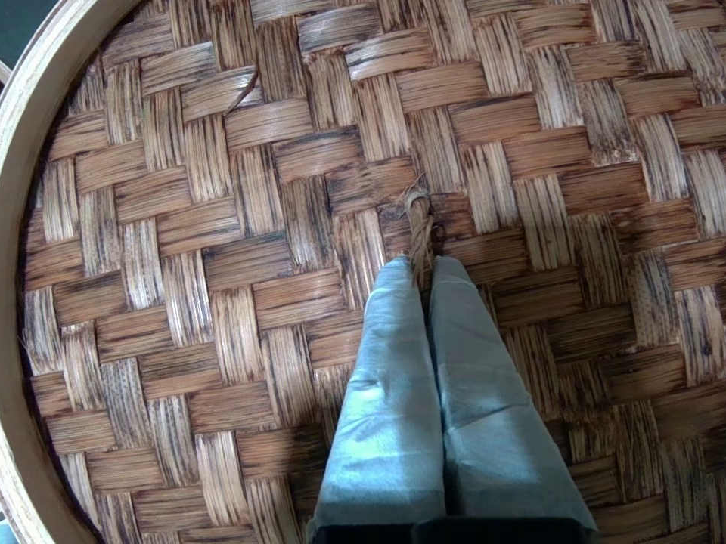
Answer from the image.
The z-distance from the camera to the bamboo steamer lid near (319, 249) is 0.14m.
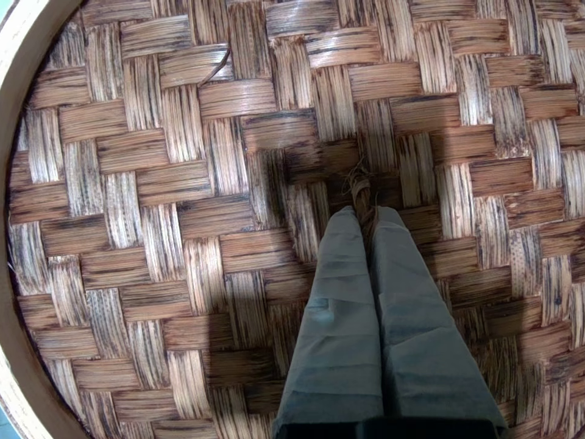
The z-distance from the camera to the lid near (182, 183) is 0.14m.
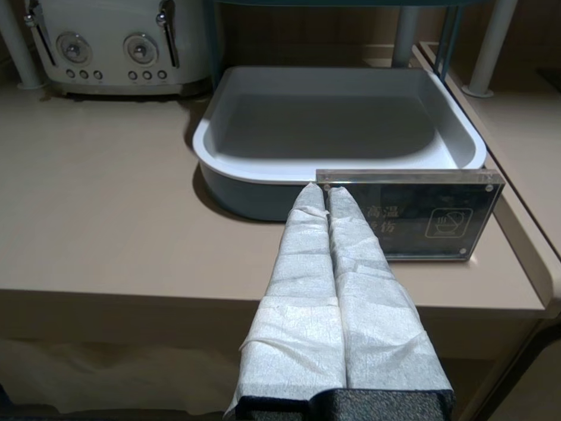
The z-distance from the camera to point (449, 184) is 0.29m.
